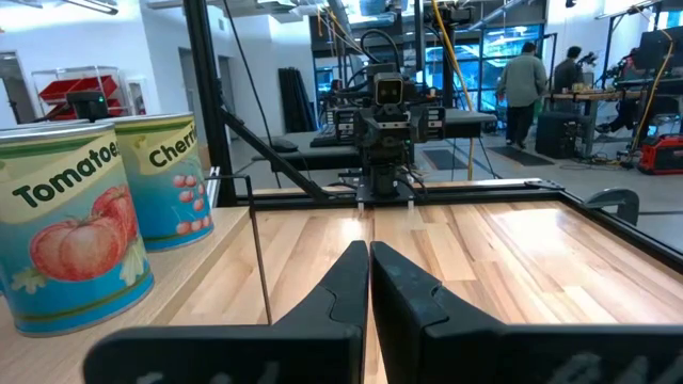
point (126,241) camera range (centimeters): 19.2
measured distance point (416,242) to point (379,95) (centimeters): 25.5
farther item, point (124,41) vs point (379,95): point (124,41)
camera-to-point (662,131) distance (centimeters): 383.3
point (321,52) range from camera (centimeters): 515.5
